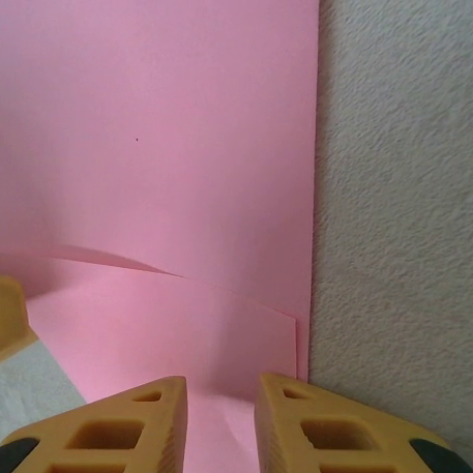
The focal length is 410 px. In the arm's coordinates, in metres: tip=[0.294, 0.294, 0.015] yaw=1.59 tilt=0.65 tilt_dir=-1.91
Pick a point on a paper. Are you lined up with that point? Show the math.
Paper: pixel (151, 175)
Going straight down, the gripper lands at: (236, 383)
Gap right in the picture ≈ -0.024 m
Gap up in the picture ≈ 0.048 m
Picture right, in the arm's axes = (cos(yaw), sin(yaw)) = (cos(1.59), sin(1.59)) = (-0.019, 1.000)
Picture up, in the arm's axes = (-sin(yaw), cos(yaw)) = (-1.000, -0.019)
Move = gap right * picture right + gap up * picture up = -0.024 * (-0.019, 1.000) + 0.048 * (-1.000, -0.019) = (-0.048, -0.025) m
Target = tip + move = (0.294, 0.294) + (-0.048, -0.025) = (0.246, 0.269) m
Distance to move = sqrt((-0.048)^2 + (-0.025)^2) = 0.054 m
Lined up (within 0.02 m)? 0.054 >= 0.02, so no
